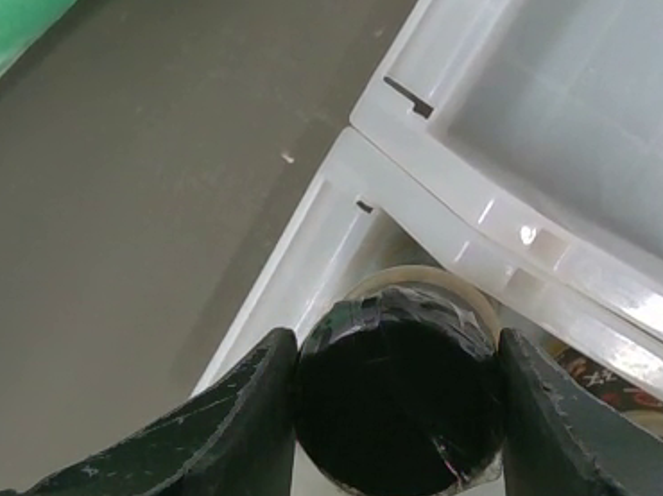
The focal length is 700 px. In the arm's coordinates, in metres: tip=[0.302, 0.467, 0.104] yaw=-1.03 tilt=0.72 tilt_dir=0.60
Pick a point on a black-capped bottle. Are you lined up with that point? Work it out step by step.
Black-capped bottle: pixel (387, 425)
Spot straight below the gripper: (403, 344)
Offset right in the image ≈ -0.002 m
Offset up in the image ≈ -0.008 m
Image right, in the arm's axes = (cos(yaw), sin(yaw)) = (cos(-1.03), sin(-1.03)) = (0.515, -0.857)
Image up, in the arm's axes = (-sin(yaw), cos(yaw)) = (0.857, 0.515)
Move = offset right × image right + offset up × image up = -0.002 × (0.515, -0.857) + (-0.008) × (0.857, 0.515) = (-0.008, -0.002) m
Target = tip + move = (0.302, 0.467) + (-0.008, -0.002) = (0.294, 0.465) m
Distance to move = √((-0.008)² + (-0.002)²) = 0.008 m
Lined up (within 0.02 m)? 0.008 < 0.02, so yes
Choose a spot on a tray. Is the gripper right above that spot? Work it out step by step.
Tray: pixel (565, 265)
Spot straight below the gripper: (403, 344)
Offset right in the image ≈ 0.034 m
Offset up in the image ≈ 0.017 m
Image right, in the arm's axes = (cos(yaw), sin(yaw)) = (cos(-1.03), sin(-1.03)) = (0.515, -0.857)
Image up, in the arm's axes = (-sin(yaw), cos(yaw)) = (0.857, 0.515)
Move = offset right × image right + offset up × image up = 0.034 × (0.515, -0.857) + 0.017 × (0.857, 0.515) = (0.032, -0.020) m
Target = tip + move = (0.302, 0.467) + (0.032, -0.020) = (0.334, 0.447) m
Distance to move = √(0.032² + (-0.020)²) = 0.038 m
Lined up (within 0.02 m)? 0.038 ≥ 0.02, so no
